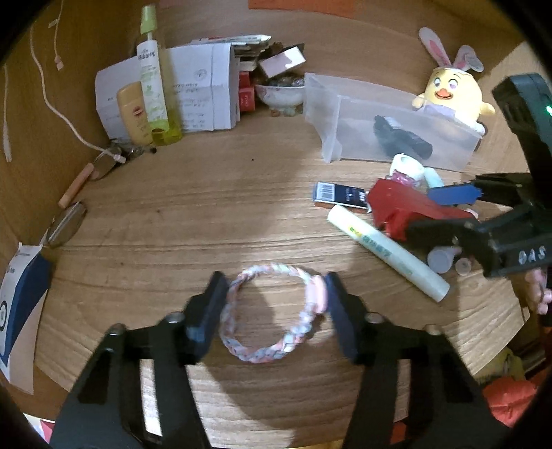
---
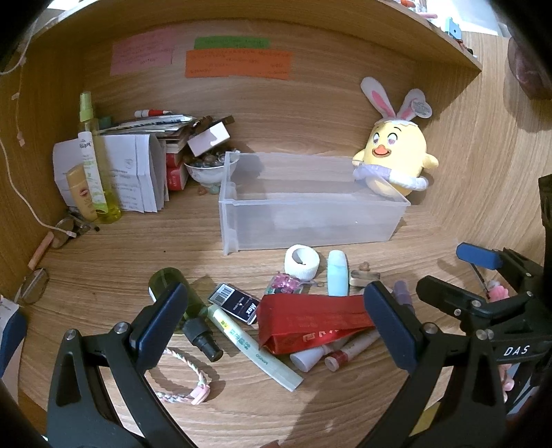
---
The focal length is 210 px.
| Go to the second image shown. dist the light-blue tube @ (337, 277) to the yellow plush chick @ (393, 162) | 274mm. |
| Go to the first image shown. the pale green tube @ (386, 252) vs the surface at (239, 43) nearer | The pale green tube @ (386, 252). |
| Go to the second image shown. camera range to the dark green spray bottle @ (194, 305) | 160mm. |
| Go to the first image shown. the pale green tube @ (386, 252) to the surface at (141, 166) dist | 283mm. |
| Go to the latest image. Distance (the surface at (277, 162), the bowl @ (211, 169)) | 114mm. |
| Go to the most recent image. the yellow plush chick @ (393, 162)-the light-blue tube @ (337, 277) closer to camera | The light-blue tube. |
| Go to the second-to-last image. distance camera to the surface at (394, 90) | 282mm. |
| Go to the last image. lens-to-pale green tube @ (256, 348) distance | 151mm. |
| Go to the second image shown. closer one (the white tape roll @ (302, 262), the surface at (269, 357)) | The surface at (269, 357). |
